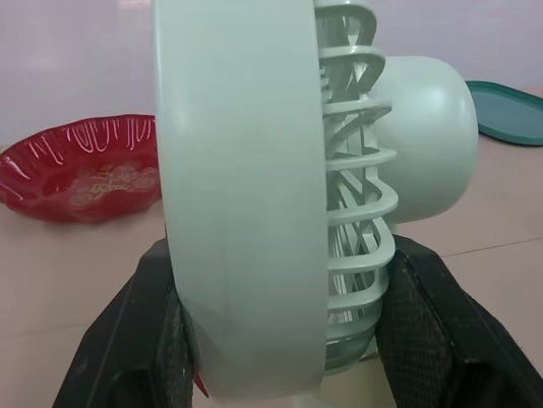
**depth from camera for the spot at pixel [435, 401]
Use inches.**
2.4 in

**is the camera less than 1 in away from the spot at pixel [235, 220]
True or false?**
false

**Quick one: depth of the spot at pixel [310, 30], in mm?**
66 mm

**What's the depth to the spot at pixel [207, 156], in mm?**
62 mm

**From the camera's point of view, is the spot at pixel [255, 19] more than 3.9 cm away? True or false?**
true

